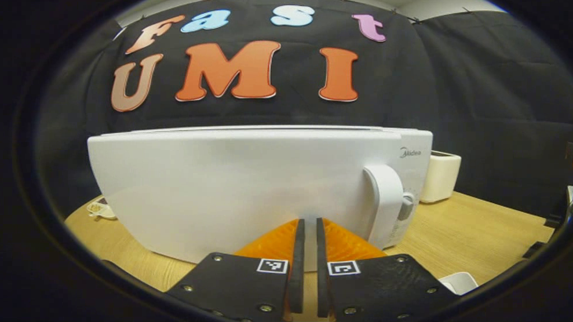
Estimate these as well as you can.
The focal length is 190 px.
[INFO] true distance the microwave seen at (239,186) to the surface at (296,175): 0.049 m
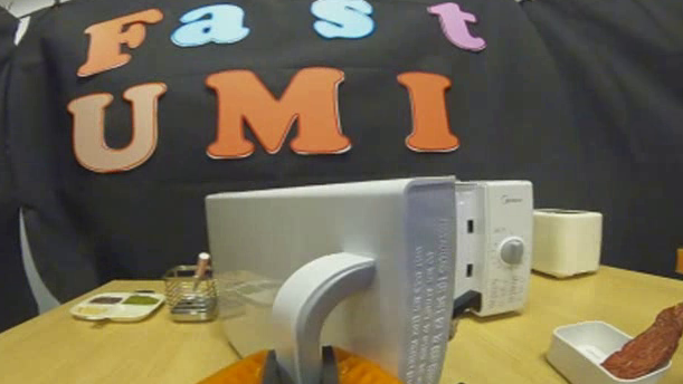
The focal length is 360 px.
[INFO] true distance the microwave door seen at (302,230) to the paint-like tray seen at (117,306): 0.588 m
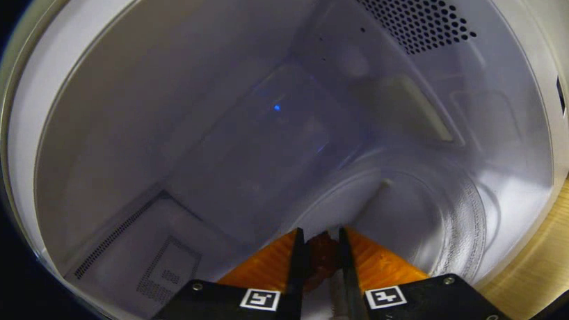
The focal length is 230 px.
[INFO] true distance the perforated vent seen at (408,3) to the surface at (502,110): 0.076 m
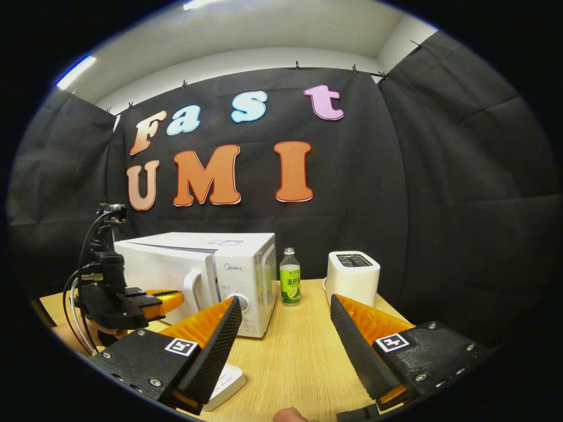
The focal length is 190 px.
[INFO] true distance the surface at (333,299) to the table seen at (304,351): 0.273 m
